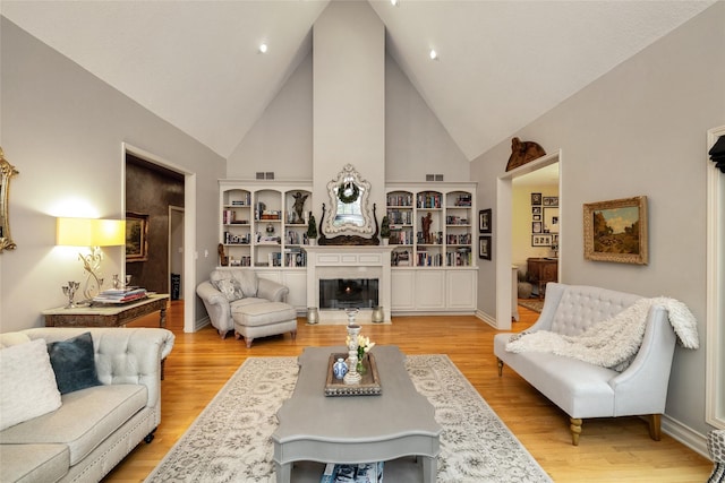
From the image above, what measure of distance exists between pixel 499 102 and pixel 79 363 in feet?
16.9

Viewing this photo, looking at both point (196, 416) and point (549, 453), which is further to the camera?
point (196, 416)

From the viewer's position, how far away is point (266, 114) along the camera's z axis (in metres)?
6.52

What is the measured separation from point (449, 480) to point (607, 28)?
3572 mm

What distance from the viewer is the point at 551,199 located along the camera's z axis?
8719mm

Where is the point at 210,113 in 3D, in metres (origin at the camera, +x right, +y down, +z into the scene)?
(-2.25, -1.89, 5.05)

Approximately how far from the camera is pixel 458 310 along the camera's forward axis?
6.32 meters

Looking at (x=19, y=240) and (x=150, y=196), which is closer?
(x=19, y=240)

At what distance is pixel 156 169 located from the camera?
670cm

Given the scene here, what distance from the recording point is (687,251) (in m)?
2.40

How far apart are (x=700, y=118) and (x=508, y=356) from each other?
2.29m

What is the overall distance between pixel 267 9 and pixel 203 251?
141 inches

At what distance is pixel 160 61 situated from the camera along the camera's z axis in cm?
358

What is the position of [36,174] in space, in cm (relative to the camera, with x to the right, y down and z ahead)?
(-247, -51, 259)

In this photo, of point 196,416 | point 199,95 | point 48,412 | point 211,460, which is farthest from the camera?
point 199,95

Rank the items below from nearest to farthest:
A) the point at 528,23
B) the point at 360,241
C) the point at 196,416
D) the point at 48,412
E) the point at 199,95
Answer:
1. the point at 48,412
2. the point at 196,416
3. the point at 528,23
4. the point at 199,95
5. the point at 360,241

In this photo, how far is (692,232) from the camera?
2.37 meters

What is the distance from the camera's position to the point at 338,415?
1843 mm

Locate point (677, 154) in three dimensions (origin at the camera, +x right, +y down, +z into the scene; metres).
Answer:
(2.28, -0.63, 2.47)

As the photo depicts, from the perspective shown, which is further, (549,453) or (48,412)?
(549,453)

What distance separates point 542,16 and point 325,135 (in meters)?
3.55

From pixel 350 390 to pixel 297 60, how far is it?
6.19 m

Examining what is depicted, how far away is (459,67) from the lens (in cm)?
474
